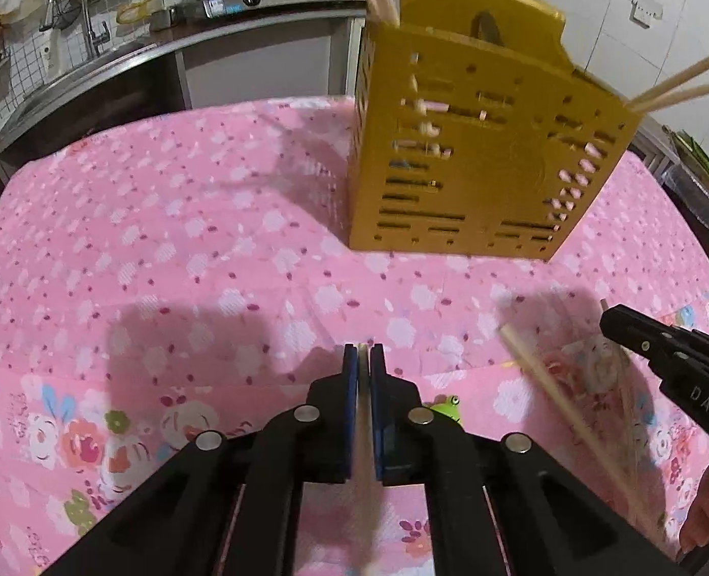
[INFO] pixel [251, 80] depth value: 80.3cm
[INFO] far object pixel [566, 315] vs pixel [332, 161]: pixel [332, 161]
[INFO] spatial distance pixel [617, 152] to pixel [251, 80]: 102.0cm
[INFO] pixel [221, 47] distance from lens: 63.8cm
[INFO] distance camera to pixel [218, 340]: 14.8cm
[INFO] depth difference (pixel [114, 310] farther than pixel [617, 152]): 2.9cm
